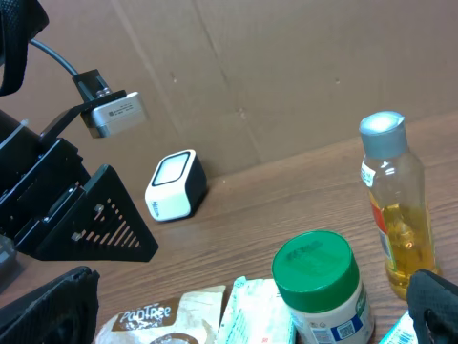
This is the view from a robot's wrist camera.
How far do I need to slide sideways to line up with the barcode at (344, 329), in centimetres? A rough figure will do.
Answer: Roughly 6 cm to the right for the barcode at (344, 329).
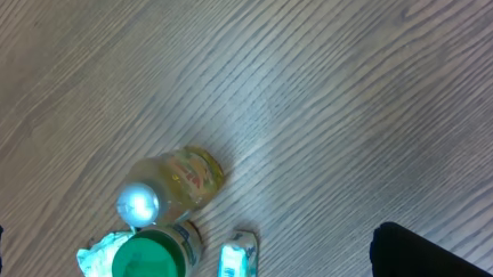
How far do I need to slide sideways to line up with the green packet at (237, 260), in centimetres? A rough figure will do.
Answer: Roughly 4 cm to the right for the green packet at (237, 260).
